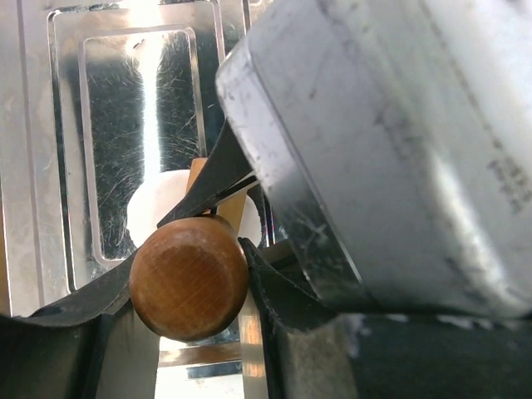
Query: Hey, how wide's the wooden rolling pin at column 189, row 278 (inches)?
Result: around 1.2 in
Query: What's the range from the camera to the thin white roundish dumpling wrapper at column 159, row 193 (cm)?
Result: around 26.9 cm
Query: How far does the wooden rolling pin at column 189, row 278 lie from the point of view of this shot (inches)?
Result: around 3.6 in
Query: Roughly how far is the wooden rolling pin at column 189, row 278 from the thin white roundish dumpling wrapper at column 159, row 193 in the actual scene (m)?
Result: around 0.183 m
